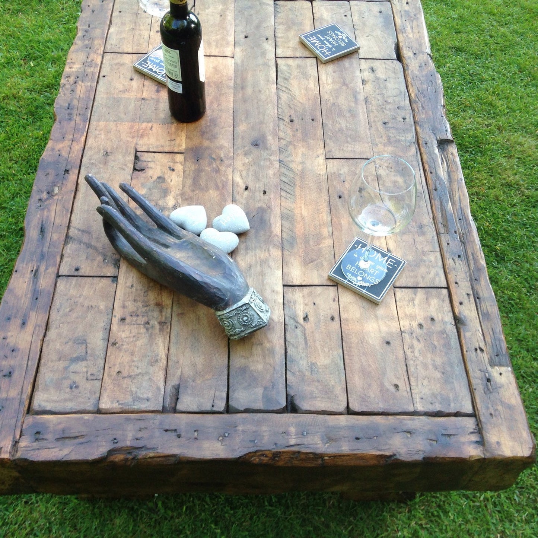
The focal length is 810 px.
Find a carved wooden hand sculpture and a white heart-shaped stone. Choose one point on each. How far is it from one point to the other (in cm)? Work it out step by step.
Carved wooden hand sculpture: pixel (180, 259), depth ≈ 137.8 cm
White heart-shaped stone: pixel (220, 239), depth ≈ 145.3 cm
Difference in the image plane ≈ 7.5 cm
Depth difference = 145.3 - 137.8 = 7.5 cm
Total distance = sqrt(difference in the image plane^2 + depth difference^2) = sqrt(7.5^2 + 7.5^2) = 10.6 cm
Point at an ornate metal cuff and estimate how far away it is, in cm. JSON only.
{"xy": [245, 315], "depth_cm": 134.2}
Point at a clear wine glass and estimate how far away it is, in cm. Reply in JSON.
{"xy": [380, 209], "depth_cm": 137.5}
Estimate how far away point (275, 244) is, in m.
1.491
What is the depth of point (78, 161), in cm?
159.7
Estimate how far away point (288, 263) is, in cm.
146.7
